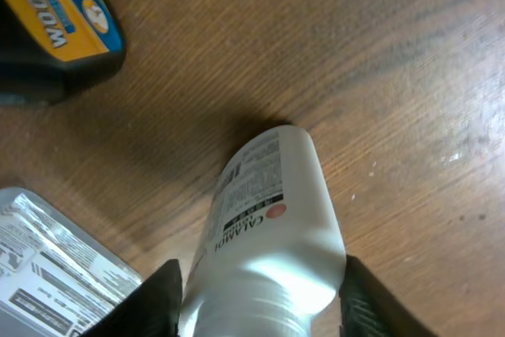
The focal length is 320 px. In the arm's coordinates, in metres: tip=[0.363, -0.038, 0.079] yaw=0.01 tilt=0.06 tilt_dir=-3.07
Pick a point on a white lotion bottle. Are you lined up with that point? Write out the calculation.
White lotion bottle: at (274, 220)
Going straight down, the gripper lands at: (257, 156)
Offset right in the image ~ 0.007 m
Offset up in the image ~ 0.016 m (as if seen from straight overhead; perspective puts the point's pixel below the landing spot)
Image right, in the arm's axes = (cos(yaw), sin(yaw)) = (cos(0.01), sin(0.01)) = (1.000, 0.010)
Image up, in the arm's axes = (-sin(yaw), cos(yaw)) = (-0.010, 1.000)
Move = offset right * image right + offset up * image up = 0.007 * (1.000, 0.010) + 0.016 * (-0.010, 1.000) = (0.007, 0.016) m
New position = tip + move = (0.363, -0.038) + (0.007, 0.016) = (0.370, -0.022) m
Length of the move = sqrt(0.007**2 + 0.016**2) = 0.017 m
Lined up (within 0.02 m)? 0.017 < 0.02, so yes
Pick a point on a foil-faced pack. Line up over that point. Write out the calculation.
Foil-faced pack: at (26, 269)
Going straight down, the gripper lands at: (257, 156)
Offset right in the image ~ -0.111 m
Offset up in the image ~ -0.043 m
Image right, in the arm's axes = (cos(yaw), sin(yaw)) = (cos(0.01), sin(0.01)) = (1.000, 0.010)
Image up, in the arm's axes = (-sin(yaw), cos(yaw)) = (-0.010, 1.000)
Move = offset right * image right + offset up * image up = -0.111 * (1.000, 0.010) + (-0.043) * (-0.010, 1.000) = (-0.111, -0.044) m
New position = tip + move = (0.363, -0.038) + (-0.111, -0.044) = (0.252, -0.082) m
Length of the move = sqrt((-0.111)**2 + (-0.044)**2) = 0.119 m
Lined up before moving (within 0.02 m)? 0.119 >= 0.02, so no
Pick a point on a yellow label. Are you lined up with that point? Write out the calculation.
Yellow label: at (46, 29)
Going straight down, the gripper lands at: (257, 156)
Offset right in the image ~ -0.064 m
Offset up in the image ~ 0.068 m
Image right, in the arm's axes = (cos(yaw), sin(yaw)) = (cos(0.01), sin(0.01)) = (1.000, 0.010)
Image up, in the arm's axes = (-sin(yaw), cos(yaw)) = (-0.010, 1.000)
Move = offset right * image right + offset up * image up = -0.064 * (1.000, 0.010) + 0.068 * (-0.010, 1.000) = (-0.065, 0.067) m
New position = tip + move = (0.363, -0.038) + (-0.065, 0.067) = (0.298, 0.029) m
Length of the move = sqrt((-0.065)**2 + 0.067**2) = 0.093 m
Lined up (within 0.02 m)? 0.093 >= 0.02, so no
